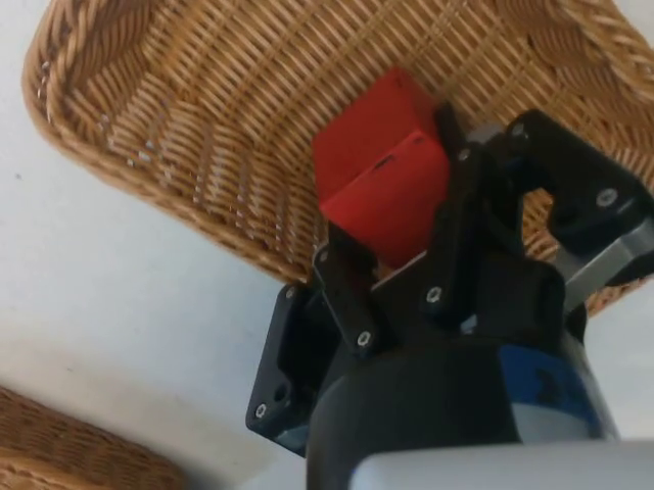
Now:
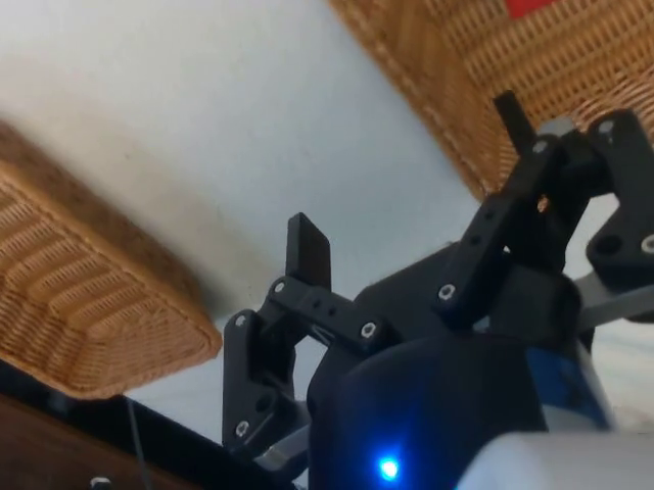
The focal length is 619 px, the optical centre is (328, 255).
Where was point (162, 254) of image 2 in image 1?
[134, 452]
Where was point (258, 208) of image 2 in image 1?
[219, 392]
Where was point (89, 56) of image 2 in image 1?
[3, 292]
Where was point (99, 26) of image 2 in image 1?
[3, 264]
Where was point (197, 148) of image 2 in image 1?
[138, 350]
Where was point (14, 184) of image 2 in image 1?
out of view
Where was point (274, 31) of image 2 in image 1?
[178, 235]
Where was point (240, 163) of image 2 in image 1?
[186, 355]
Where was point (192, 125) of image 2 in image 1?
[125, 331]
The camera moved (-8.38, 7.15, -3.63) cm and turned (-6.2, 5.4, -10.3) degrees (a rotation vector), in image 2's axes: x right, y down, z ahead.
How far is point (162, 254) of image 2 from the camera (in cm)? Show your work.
Same point in image 1: (134, 452)
Lens distortion: small
Without the rotation = (134, 452) rotated by (6.2, -5.4, 10.3) degrees = (47, 343)
Parallax in x = 47 − 162 = -115 px
Pixels from centre = 47 − 328 = -281 px
Depth = (focal length × move right − pixels from centre × move ahead) ÷ parallax = (619 × (-8.38) − (-281) × (-3.63)) ÷ (-115) = (-5187.22 − 1020.03) ÷ (-115) = -6207.25 ÷ (-115) = 54.0 cm
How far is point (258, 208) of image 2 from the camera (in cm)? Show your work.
Same point in image 1: (219, 392)
Lens distortion: small
Without the rotation = (219, 392) rotated by (6.2, -5.4, 10.3) degrees = (143, 299)
Parallax in x = 143 − 258 = -115 px
Pixels from centre = 143 − 328 = -185 px
Depth = (focal length × move right − pixels from centre × move ahead) ÷ parallax = (619 × (-8.38) − (-185) × (-3.63)) ÷ (-115) = (-5187.22 − 671.55) ÷ (-115) = -5858.77 ÷ (-115) = 50.9 cm
